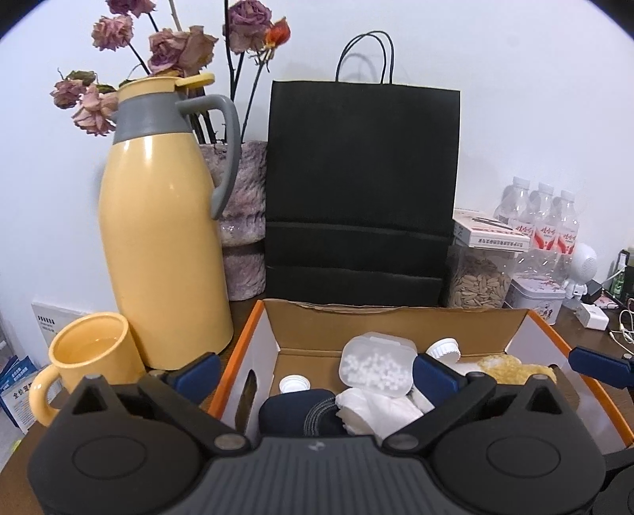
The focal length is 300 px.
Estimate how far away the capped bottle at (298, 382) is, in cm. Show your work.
Actual size ≈ 2.9 cm
Edge pixels: (279, 385), (309, 381)
Size in the image = sqrt((309 - 279)^2 + (385 - 381)^2) = 30 px
Distance = focal length * actual size / size in the image = 300 * 2.9 / 30 = 29.0 cm
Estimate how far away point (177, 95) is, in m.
0.221
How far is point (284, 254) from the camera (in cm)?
40.9
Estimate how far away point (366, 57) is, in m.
0.367
